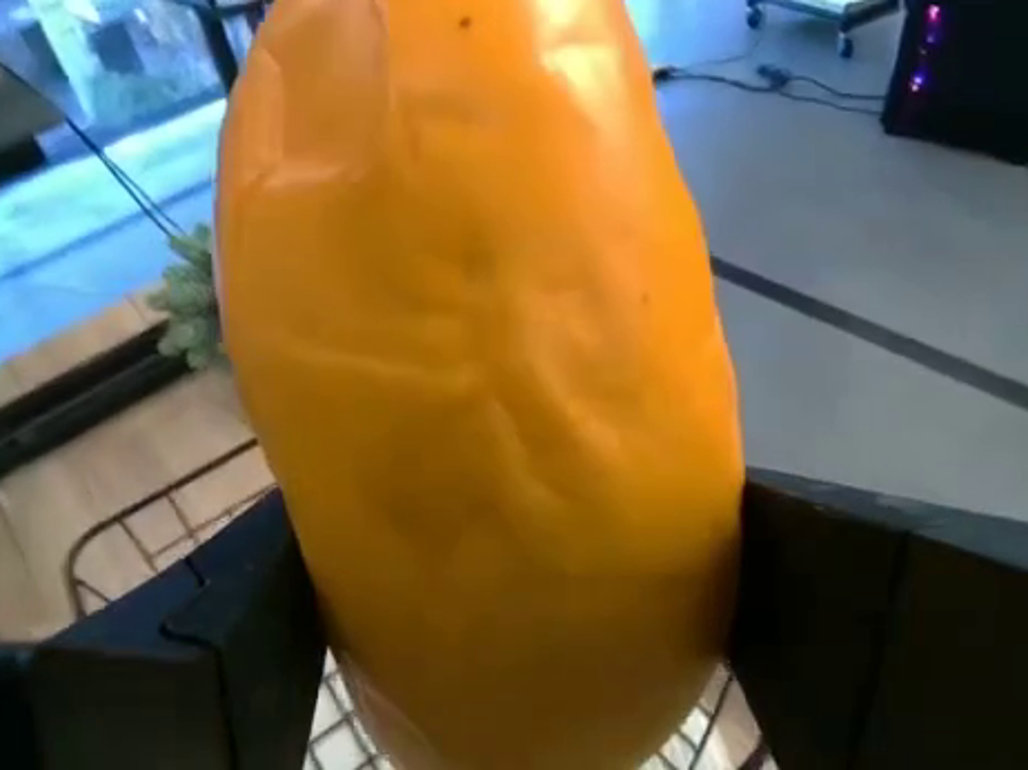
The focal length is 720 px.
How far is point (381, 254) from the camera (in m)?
0.073
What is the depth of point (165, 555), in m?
0.074
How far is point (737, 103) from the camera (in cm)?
286.3
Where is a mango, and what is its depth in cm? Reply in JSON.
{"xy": [479, 350], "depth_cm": 7.3}
